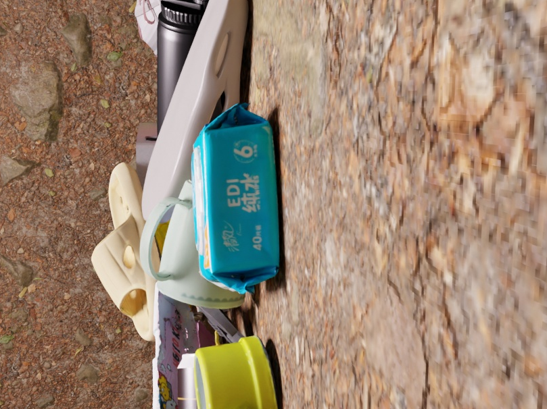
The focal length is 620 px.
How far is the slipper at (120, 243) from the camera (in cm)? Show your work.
Edges: (120, 162), (146, 341)
Physical span across the view: about 24.2 cm
Apparent span = sqrt((146 - 120)^2 + (341 - 162)^2) = 181 px
Depth = focal length * physical span / apparent span = 620 * 24.2 / 181 = 82.9 cm
